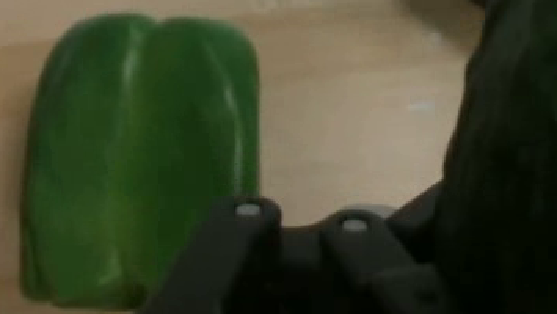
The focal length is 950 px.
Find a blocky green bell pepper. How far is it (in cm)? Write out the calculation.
Location: (138, 179)
Endpoints: (132, 309), (151, 17)
Span in pixels = √((151 − 132)² + (309 − 17)²) = 293 px
Actual span ≈ 7.6 cm
Distance from the camera = focal length × actual span / span in pixels = 950 × 7.6 / 293 = 24.6 cm
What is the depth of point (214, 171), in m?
0.238
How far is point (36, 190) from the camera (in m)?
0.241
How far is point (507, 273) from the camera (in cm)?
11.4
